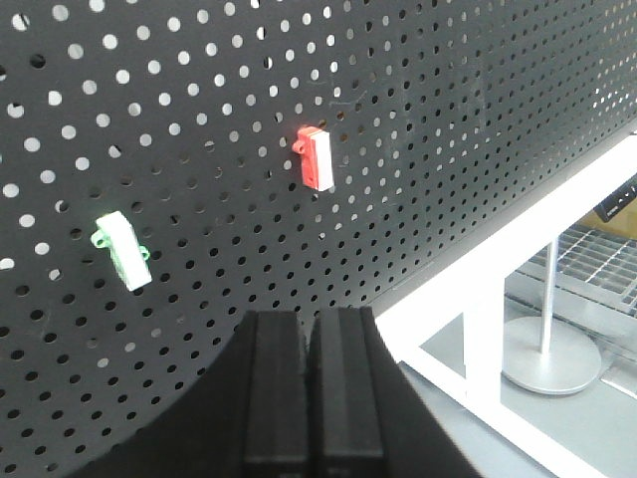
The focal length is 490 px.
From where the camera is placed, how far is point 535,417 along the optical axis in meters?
1.205

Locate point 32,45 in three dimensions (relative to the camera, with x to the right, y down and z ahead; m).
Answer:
(-0.117, -0.073, 0.210)

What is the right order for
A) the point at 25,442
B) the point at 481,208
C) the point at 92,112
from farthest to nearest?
the point at 481,208 > the point at 25,442 > the point at 92,112

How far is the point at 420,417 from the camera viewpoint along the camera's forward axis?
2.90 inches

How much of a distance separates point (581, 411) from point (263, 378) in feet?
4.488

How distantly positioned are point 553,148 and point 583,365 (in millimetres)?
987

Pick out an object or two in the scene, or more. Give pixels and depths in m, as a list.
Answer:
- pegboard [398, 130]: 0.366 m
- small red rocker switch [316, 158]: 0.299 m
- white frame rail [518, 250]: 0.495 m
- small green rocker switch [124, 250]: 0.247 m

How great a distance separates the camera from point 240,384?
8.0 centimetres

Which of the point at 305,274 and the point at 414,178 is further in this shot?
the point at 414,178

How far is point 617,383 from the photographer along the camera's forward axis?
1240 mm

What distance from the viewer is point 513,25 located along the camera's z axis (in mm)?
413

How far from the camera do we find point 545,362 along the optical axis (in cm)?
130.4

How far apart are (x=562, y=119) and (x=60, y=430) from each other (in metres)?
0.512

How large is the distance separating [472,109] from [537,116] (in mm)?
107

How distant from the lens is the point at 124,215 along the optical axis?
0.259m

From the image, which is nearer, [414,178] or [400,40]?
[400,40]

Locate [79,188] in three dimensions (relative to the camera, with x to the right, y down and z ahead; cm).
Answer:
(-11.1, -1.4, 24.0)

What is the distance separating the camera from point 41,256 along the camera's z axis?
0.240 m
